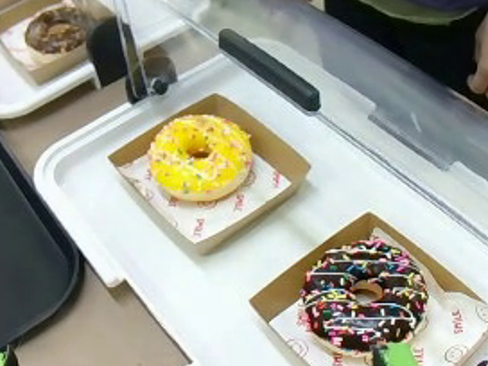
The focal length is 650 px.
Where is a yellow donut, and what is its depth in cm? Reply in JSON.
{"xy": [198, 153], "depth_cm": 58.8}
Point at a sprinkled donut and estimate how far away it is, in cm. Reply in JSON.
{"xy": [366, 291], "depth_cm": 45.8}
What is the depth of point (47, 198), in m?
0.578
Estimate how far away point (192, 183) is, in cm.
55.9
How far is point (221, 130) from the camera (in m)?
0.587
